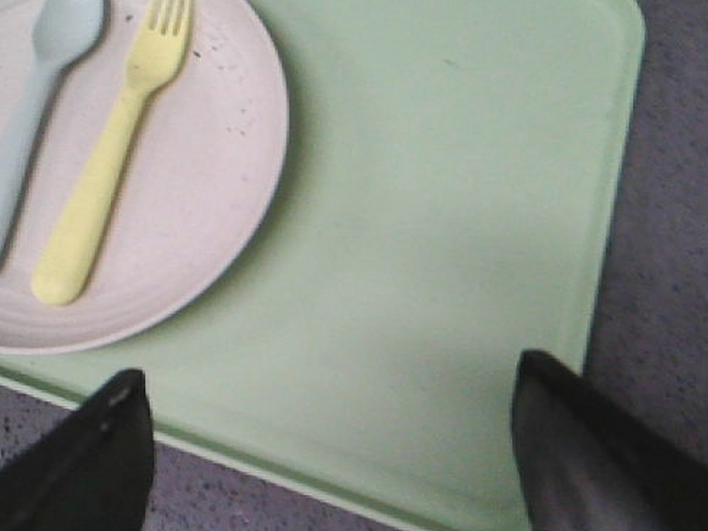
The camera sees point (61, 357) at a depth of 0.299 meters.
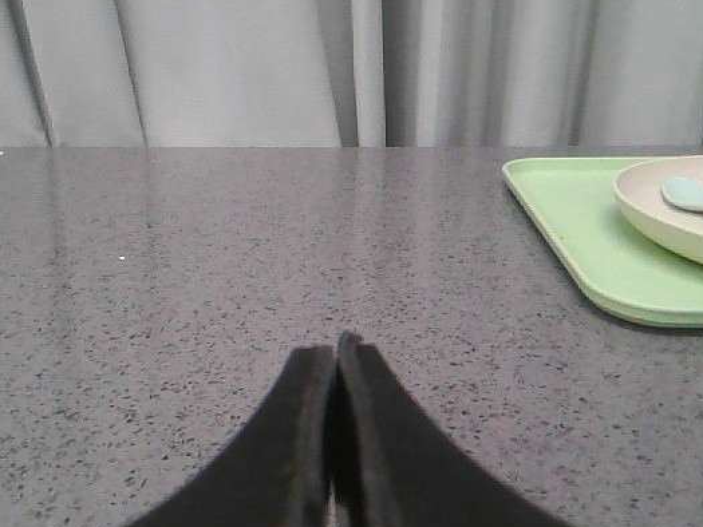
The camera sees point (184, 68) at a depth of 0.619 meters.
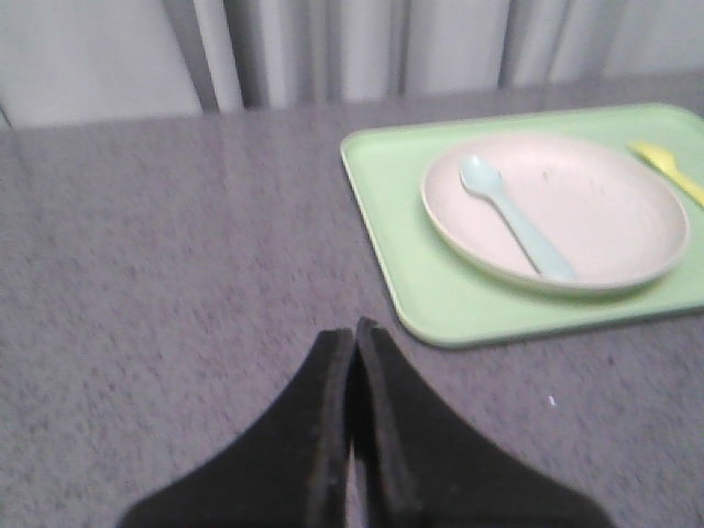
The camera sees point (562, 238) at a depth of 0.426 meters.
